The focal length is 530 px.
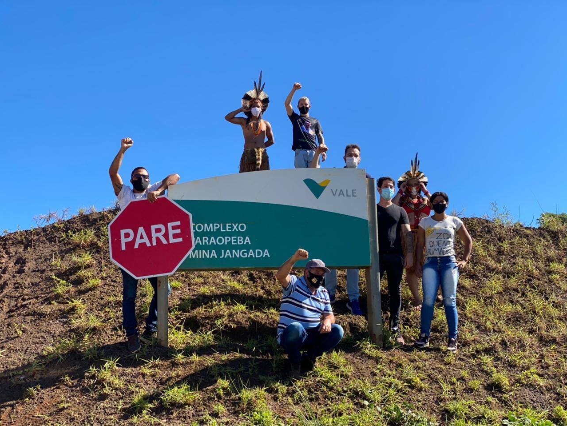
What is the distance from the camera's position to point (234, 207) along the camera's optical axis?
6.61 m

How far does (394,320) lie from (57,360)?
13.7 ft

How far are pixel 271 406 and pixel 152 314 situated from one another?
2.10 meters

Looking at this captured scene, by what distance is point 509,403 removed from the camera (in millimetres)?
5806

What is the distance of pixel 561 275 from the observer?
30.9ft

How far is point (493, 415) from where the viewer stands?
5.47 metres

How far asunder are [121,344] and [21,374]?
1.11 m

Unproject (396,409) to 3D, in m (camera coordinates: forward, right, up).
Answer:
(5.33, 1.13, -1.97)

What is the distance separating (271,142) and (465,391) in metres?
4.78

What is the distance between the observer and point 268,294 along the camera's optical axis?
318 inches

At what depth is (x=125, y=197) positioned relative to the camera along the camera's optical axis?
20.8 ft

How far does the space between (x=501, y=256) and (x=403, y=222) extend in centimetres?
370

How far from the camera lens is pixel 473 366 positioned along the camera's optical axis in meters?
6.39

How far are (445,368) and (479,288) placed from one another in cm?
290

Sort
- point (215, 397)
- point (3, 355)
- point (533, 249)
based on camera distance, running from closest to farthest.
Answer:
point (215, 397)
point (3, 355)
point (533, 249)

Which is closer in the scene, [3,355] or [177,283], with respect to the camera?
[3,355]

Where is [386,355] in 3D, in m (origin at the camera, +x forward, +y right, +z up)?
(6.34, 1.23, -1.71)

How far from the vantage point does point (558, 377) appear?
21.2 ft

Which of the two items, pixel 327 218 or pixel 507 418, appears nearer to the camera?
pixel 507 418

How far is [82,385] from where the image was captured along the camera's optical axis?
18.4 ft

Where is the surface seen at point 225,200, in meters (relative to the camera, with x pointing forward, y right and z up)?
(6.61, -0.73, 0.15)

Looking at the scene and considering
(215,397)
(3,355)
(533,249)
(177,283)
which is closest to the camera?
(215,397)

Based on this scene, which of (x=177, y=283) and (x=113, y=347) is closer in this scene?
(x=113, y=347)
